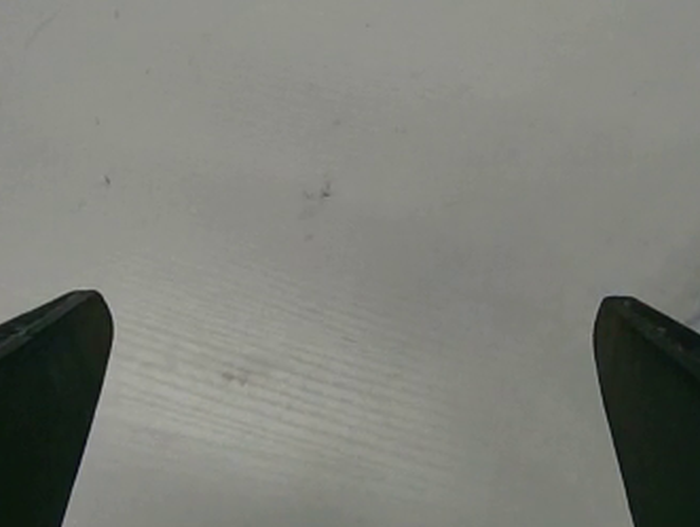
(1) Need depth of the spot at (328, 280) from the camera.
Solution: roughly 365 mm
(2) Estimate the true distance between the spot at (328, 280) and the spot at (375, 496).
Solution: roughly 92 mm
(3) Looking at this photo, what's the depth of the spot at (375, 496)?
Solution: roughly 347 mm
